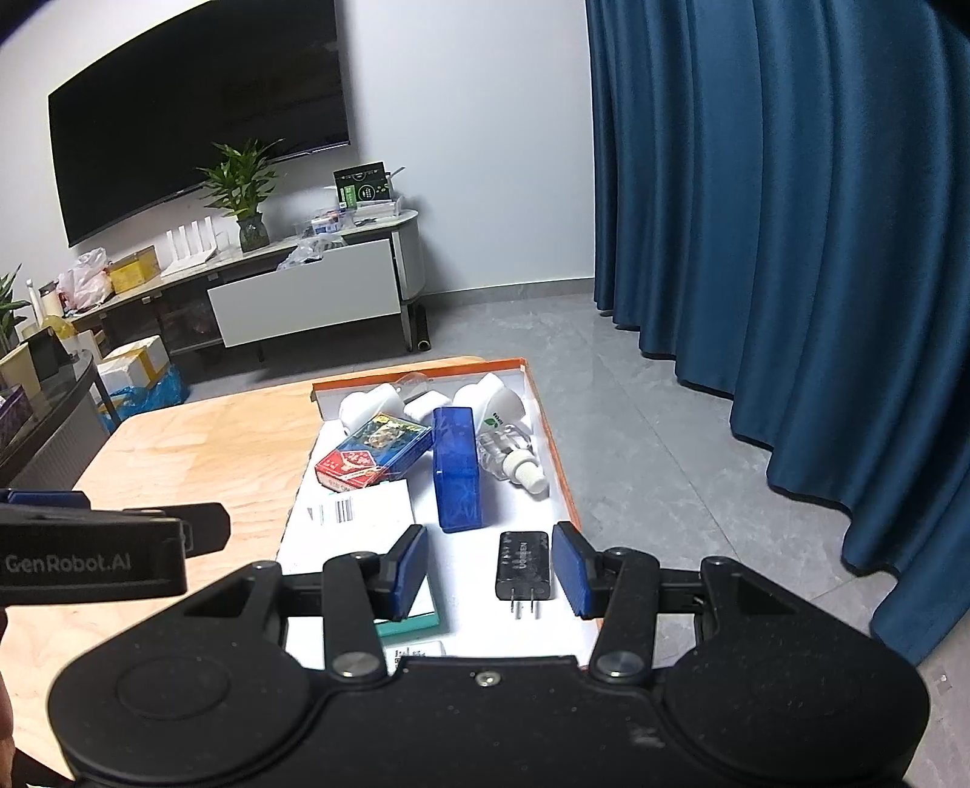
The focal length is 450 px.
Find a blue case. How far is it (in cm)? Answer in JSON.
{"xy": [458, 476], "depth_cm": 33.1}
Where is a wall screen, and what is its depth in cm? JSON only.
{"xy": [200, 116], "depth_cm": 115.9}
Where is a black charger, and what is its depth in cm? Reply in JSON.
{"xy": [525, 564], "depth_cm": 31.0}
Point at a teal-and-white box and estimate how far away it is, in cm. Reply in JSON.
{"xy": [358, 516], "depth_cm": 30.7}
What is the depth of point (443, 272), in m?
1.828
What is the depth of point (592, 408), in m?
1.216
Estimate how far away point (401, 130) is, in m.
1.469
